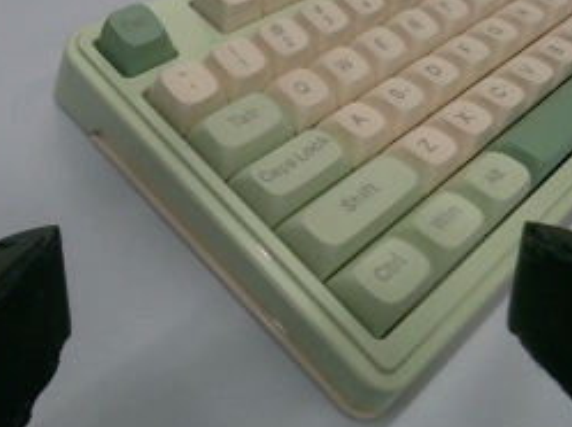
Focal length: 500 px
In the camera image, which one lacks the other on its left side: the green Esc key at [134, 42] or the green space bar? Format: JSON
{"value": "the green Esc key"}

With the photo rotated by one half turn, is the green space bar to the right or left of the green Esc key at [134, 42]? Format: JSON
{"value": "left"}

